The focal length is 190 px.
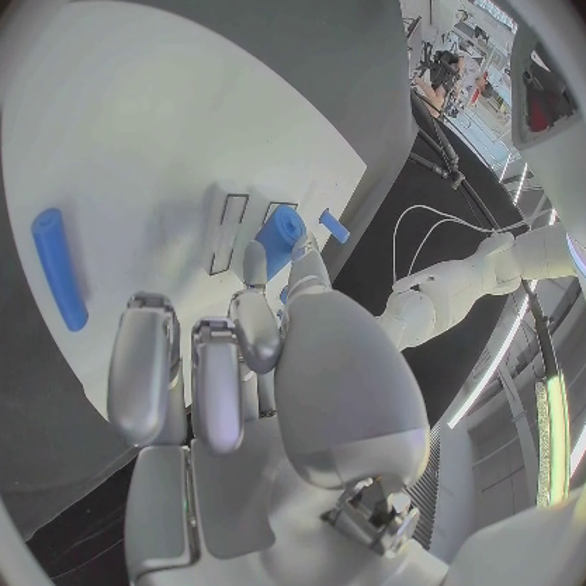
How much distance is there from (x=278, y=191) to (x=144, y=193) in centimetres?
10.6

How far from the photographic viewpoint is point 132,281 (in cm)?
8.8

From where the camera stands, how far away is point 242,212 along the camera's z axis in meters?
0.119

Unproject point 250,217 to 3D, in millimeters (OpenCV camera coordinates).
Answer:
(-29, -42, 126)

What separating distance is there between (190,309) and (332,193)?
20.4 centimetres

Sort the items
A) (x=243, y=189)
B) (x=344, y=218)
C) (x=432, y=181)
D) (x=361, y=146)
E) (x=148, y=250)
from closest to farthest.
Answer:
(x=148, y=250), (x=243, y=189), (x=361, y=146), (x=344, y=218), (x=432, y=181)

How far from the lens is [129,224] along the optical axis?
7.1cm

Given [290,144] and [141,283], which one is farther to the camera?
[290,144]

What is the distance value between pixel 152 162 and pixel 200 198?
0.117 feet

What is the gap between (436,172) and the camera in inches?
20.69

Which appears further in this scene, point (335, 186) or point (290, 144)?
point (335, 186)

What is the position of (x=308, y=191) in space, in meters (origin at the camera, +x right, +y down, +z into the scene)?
(0.016, -0.085, 0.188)

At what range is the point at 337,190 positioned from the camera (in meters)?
0.246

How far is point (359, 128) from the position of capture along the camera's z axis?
0.188 metres

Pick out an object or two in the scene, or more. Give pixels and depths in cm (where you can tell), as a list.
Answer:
- small blue peg (333, 225): 23.1 cm
- board (155, 122): 5.5 cm
- blue cylinder (59, 266)

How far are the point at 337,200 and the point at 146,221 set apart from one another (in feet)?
0.819

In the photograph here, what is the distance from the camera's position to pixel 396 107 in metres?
0.233

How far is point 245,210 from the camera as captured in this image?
119 mm
